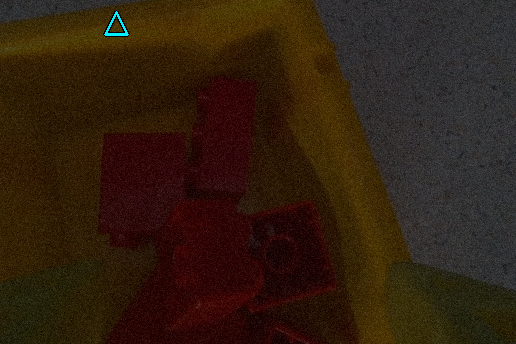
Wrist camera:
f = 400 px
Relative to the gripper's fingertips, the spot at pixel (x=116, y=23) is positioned forty millimetres to the left, forty-eight millimetres up and fifty-six millimetres forward.
